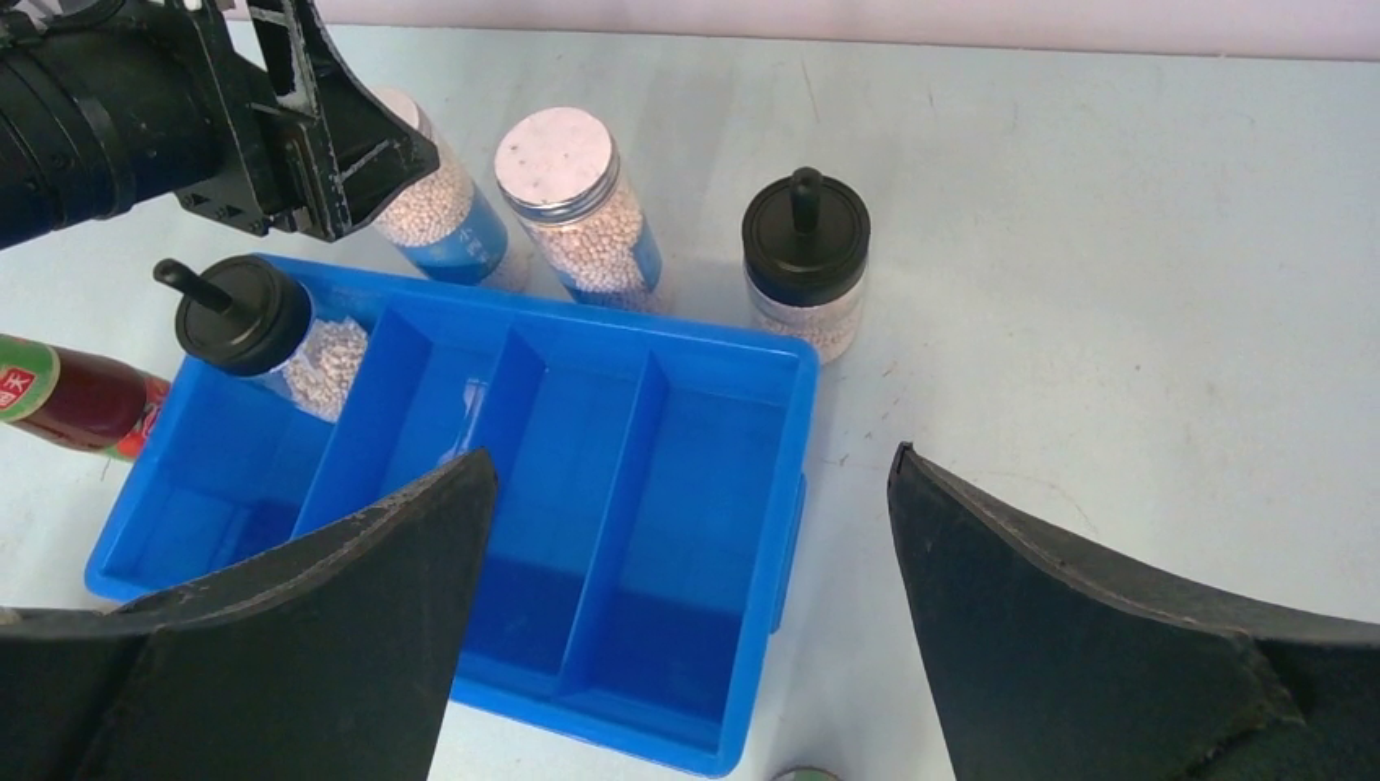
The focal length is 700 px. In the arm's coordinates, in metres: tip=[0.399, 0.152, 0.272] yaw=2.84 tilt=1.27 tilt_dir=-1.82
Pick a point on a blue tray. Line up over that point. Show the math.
Blue tray: pixel (791, 488)
Spot straight below the gripper: (756, 569)
Gap right in the image ≈ 0.017 m
Gap up in the image ≈ 0.036 m
Image right, in the arm's axes = (cos(yaw), sin(yaw)) = (cos(2.84), sin(2.84)) = (-0.955, 0.297)
Image up, in the arm's axes = (-sin(yaw), cos(yaw)) = (-0.297, -0.955)
Move = gap right × image right + gap up × image up = 0.017 × (-0.955, 0.297) + 0.036 × (-0.297, -0.955) = (-0.027, -0.029) m
New position = tip + move = (0.399, 0.152) + (-0.027, -0.029) = (0.372, 0.123) m
Length of the move = √((-0.027)² + (-0.029)²) = 0.040 m
Lined up before the move (within 0.02 m)? 0.040 ≥ 0.02, so no
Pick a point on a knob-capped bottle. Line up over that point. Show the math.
Knob-capped bottle: pixel (806, 236)
Spot straight below the gripper: (756, 569)
Gap right in the image ≈ 0.031 m
Gap up in the image ≈ 0.148 m
Image right, in the arm's axes = (cos(yaw), sin(yaw)) = (cos(2.84), sin(2.84)) = (-0.955, 0.297)
Image up, in the arm's axes = (-sin(yaw), cos(yaw)) = (-0.297, -0.955)
Move = gap right × image right + gap up × image up = 0.031 × (-0.955, 0.297) + 0.148 × (-0.297, -0.955) = (-0.074, -0.132) m
New position = tip + move = (0.399, 0.152) + (-0.074, -0.132) = (0.325, 0.020) m
Length of the move = √((-0.074)² + (-0.132)²) = 0.151 m
Lined up before the move (within 0.02 m)? 0.151 ≥ 0.02, so no
